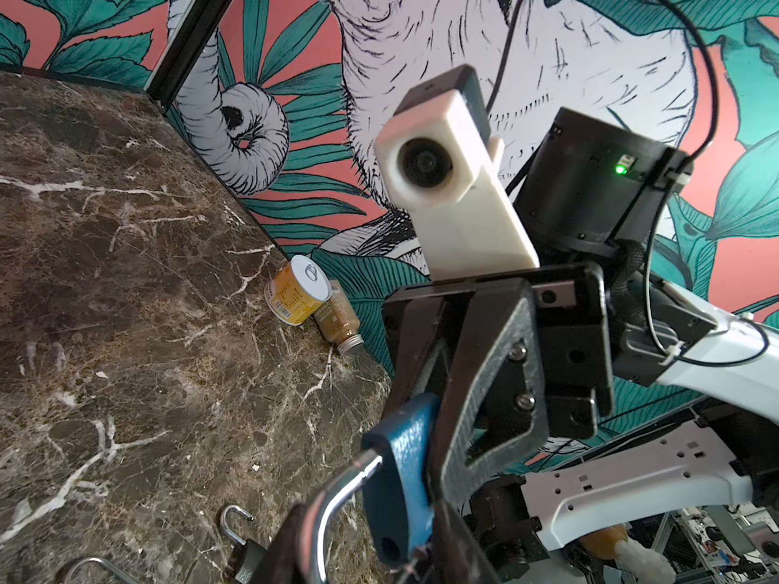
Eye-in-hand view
> Explaining to a person looking back at the camera: is the black padlock near (244,559) on their right or left relative to the blue metal padlock near (398,510)?
A: left B: right
B: right
> Suppose a depth sensor's output is colored so far things are bright and near things are dark. Which of the black padlock near (244,559) or the blue metal padlock near (398,510) shows up brighter?
A: the black padlock B: the blue metal padlock
A: the black padlock
> If a divider is placed between the blue metal padlock near (398,510) and the black padlock near (244,559), on which side of it in the image does the black padlock near (244,559) end up, left or right?
A: right B: left
B: left
